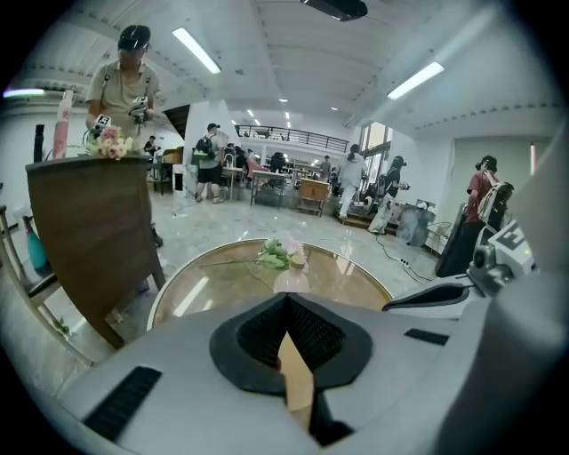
Prompt: At what distance from the camera does the spot at 205,120 appear, in m?
Response: 2.62 m

Prompt: Compared to the container at 291,279, how much farther from the lens is the spot at 200,260, in m?
Response: 0.09 m

Prompt: Checking: how far is the spot at 326,228 from the container at 291,279, in m?
Response: 2.14 m

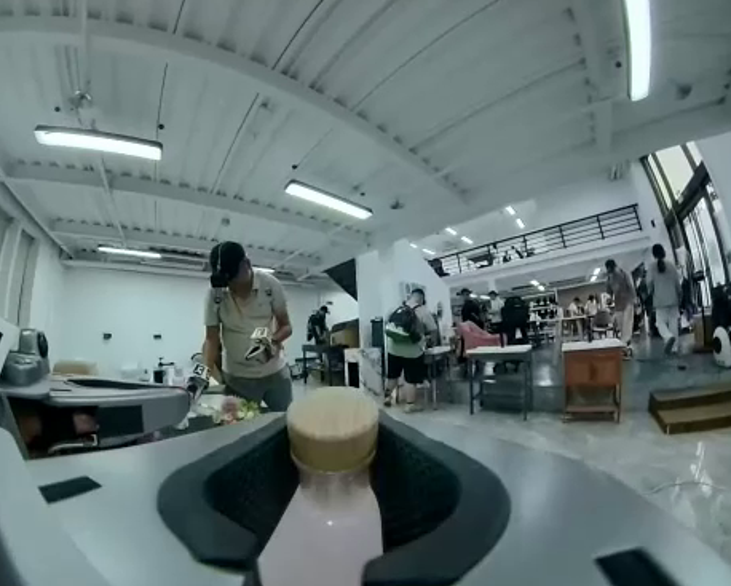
Prompt: At what distance from the camera does the spot at 165,102 appear, in m?
Response: 1.23 m

Prompt: Compared to the spot at 205,117, how much farther from the lens is the spot at 115,312, in m?
Response: 2.05 m

Prompt: Checking: how far is the spot at 335,152 from the spot at 165,102, in m?
Response: 1.61 m

